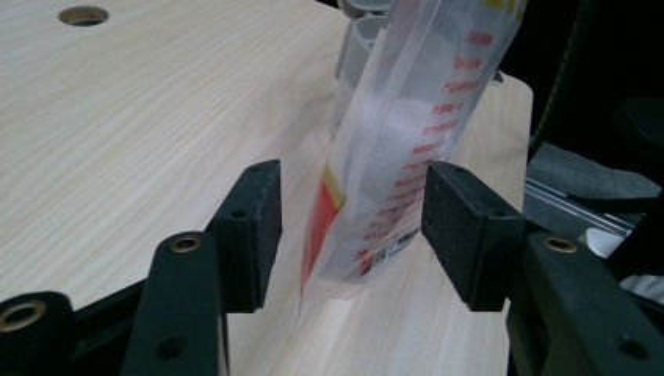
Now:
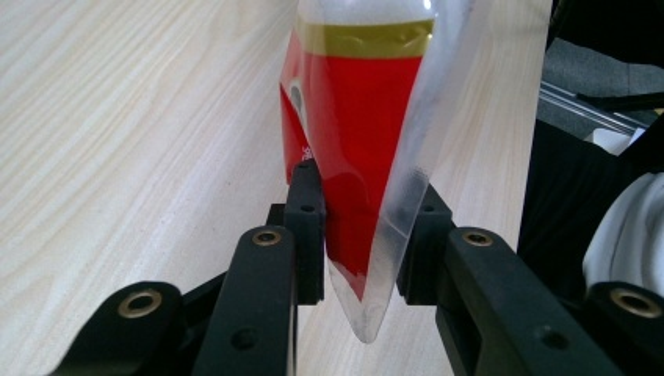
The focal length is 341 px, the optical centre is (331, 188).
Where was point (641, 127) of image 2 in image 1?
[631, 229]
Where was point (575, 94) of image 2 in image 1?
[566, 194]
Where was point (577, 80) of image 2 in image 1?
[566, 182]
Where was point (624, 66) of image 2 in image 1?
[608, 171]
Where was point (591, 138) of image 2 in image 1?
[585, 238]
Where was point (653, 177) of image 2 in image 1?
[638, 279]
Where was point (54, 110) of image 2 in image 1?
[101, 188]
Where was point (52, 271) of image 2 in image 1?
hidden
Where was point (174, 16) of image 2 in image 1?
[212, 116]
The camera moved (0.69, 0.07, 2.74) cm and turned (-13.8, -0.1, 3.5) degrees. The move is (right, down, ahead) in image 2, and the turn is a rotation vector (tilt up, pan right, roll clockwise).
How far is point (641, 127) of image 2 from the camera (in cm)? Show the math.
In image 1: (631, 229)
Lens distortion: small
Corrected for the turn = (631, 229) rotated by (13.8, 0.1, -3.5) degrees = (633, 128)
Shift in x = 633 - 641 = -8 px, too small to triangulate
Depth ≈ 114.1 cm
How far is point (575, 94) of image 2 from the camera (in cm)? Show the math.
In image 1: (566, 194)
Lens distortion: small
Corrected for the turn = (566, 194) rotated by (13.8, 0.1, -3.5) degrees = (571, 95)
Shift in x = 571 - 575 = -4 px, too small to triangulate
Depth ≈ 118.8 cm
